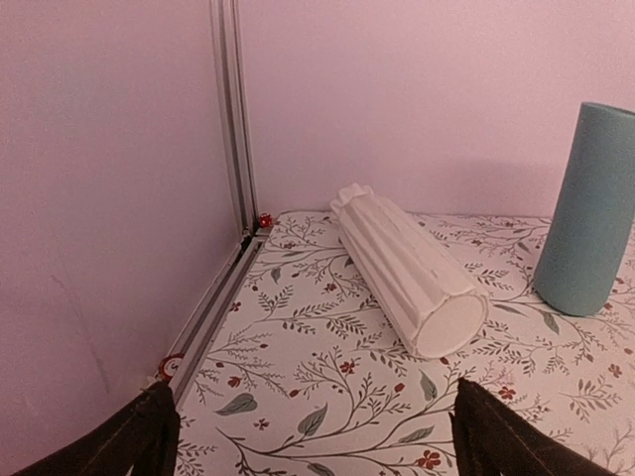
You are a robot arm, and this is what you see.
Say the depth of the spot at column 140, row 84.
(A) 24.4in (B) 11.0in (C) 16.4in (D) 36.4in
B
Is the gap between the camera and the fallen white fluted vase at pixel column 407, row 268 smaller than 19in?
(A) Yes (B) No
A
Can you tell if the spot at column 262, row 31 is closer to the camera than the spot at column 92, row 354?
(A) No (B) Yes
A
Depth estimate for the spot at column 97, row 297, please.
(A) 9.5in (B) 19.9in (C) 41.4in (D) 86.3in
A
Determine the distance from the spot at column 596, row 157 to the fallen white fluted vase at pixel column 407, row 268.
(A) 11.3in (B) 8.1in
B
